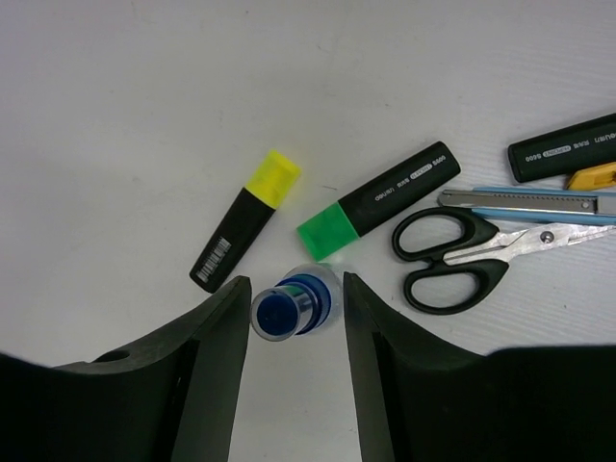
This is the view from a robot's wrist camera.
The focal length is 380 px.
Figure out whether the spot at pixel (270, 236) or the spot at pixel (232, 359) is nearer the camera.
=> the spot at pixel (232, 359)
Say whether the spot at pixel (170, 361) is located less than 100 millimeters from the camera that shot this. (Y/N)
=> Y
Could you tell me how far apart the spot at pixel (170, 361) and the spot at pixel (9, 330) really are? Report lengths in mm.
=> 330 millimeters
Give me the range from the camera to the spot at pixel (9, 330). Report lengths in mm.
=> 307 millimeters
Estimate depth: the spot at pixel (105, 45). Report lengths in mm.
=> 305 millimeters
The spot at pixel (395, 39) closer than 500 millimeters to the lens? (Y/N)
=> Y
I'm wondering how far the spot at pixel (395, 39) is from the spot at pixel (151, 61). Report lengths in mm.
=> 185 millimeters
